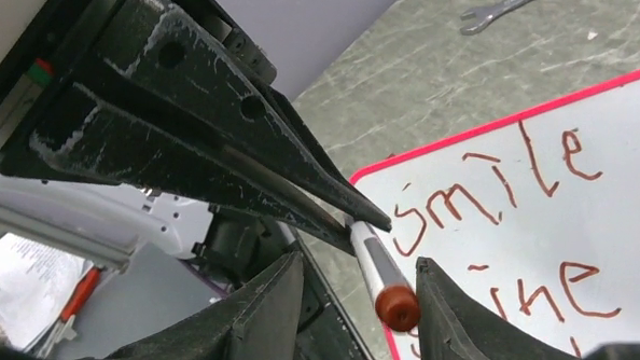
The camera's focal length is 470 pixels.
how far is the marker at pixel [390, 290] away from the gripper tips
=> 3.9 centimeters
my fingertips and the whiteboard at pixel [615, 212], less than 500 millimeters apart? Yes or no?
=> Yes
